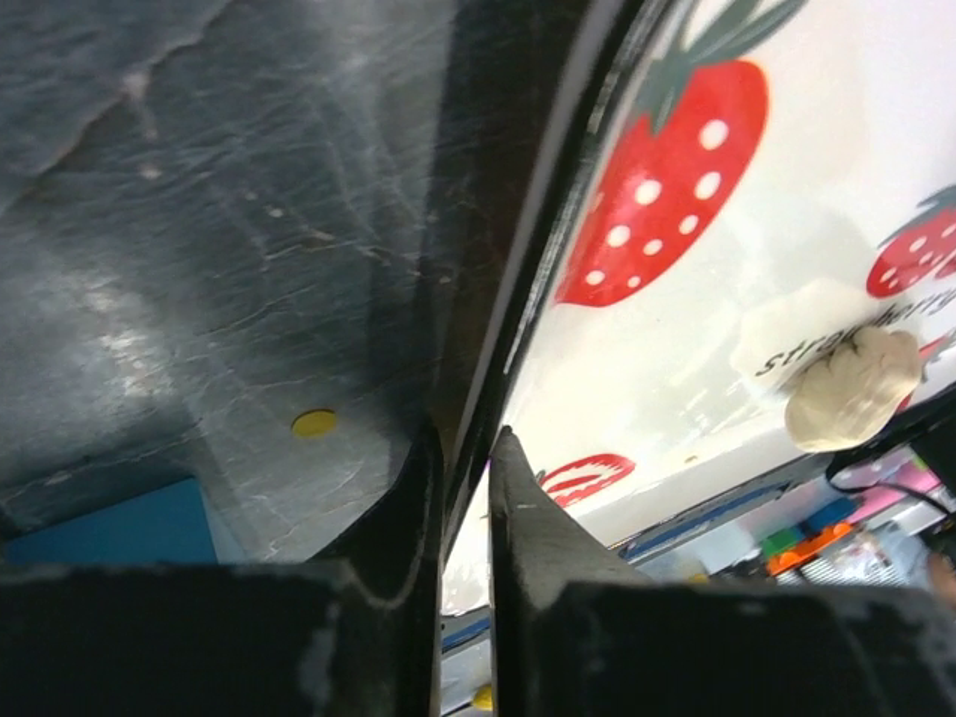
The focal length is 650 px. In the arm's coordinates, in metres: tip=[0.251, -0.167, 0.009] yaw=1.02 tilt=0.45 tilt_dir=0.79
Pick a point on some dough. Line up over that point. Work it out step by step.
Dough: at (856, 384)
Where the gripper would land: (462, 428)
Gap right in the picture ≈ 0.145 m
Gap up in the picture ≈ -0.058 m (measured parallel to the ground, though from here the point appears above the landing spot)
Picture right, in the arm's axes = (cos(yaw), sin(yaw)) = (cos(1.02), sin(1.02)) = (0.523, 0.852)
Picture up, in the arm's axes = (-sin(yaw), cos(yaw)) = (-0.852, 0.523)
Move = gap right * picture right + gap up * picture up = 0.145 * (0.523, 0.852) + (-0.058) * (-0.852, 0.523) = (0.125, 0.093) m
New position = tip + move = (0.251, -0.167) + (0.125, 0.093) = (0.376, -0.074) m
Length of the move = sqrt(0.125^2 + 0.093^2) = 0.156 m
Lined up before moving (within 0.02 m)? 0.156 >= 0.02, so no
